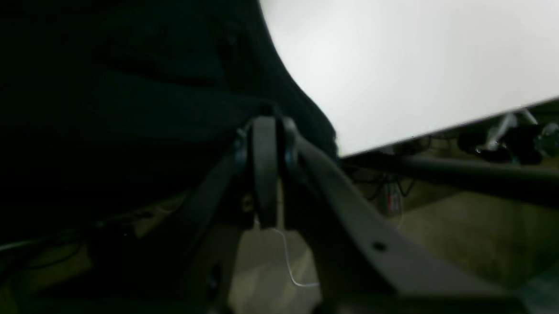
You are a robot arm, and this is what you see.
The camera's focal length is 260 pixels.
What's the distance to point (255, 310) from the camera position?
101.9 cm
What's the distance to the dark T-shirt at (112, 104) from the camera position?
13.2 cm
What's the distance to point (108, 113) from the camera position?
13.2 cm
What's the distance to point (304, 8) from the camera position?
18.5 cm
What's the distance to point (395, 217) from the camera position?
119.3 cm
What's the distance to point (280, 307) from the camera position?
105.4 cm
